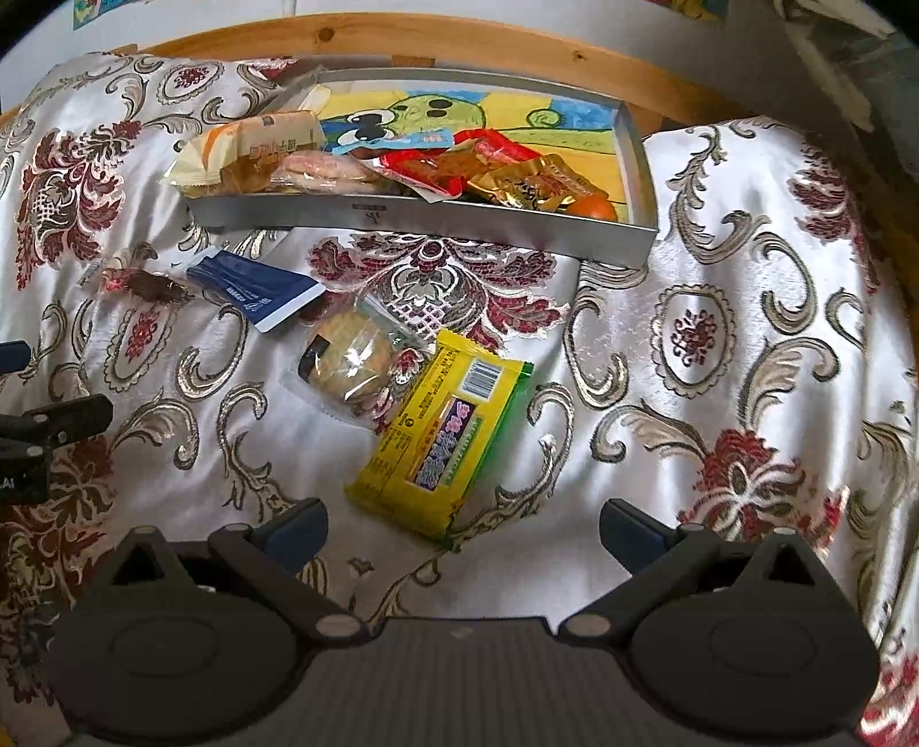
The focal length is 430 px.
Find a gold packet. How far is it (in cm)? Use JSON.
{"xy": [544, 183], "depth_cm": 27.6}
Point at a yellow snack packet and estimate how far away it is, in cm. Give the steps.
Position in the image: (423, 468)
Endpoints: (400, 410), (485, 455)
Size in pixels = sqrt((485 - 400)**2 + (455 - 410)**2) = 96 px
True size ~ 5.0 cm
Depth = focal length * true size / size in pixels = 430 * 5.0 / 96 = 22.4 cm
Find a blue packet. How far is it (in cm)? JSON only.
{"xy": [435, 138], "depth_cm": 27.3}
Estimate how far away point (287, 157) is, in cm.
23.5
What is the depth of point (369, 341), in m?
0.222
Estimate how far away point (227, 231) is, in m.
0.291
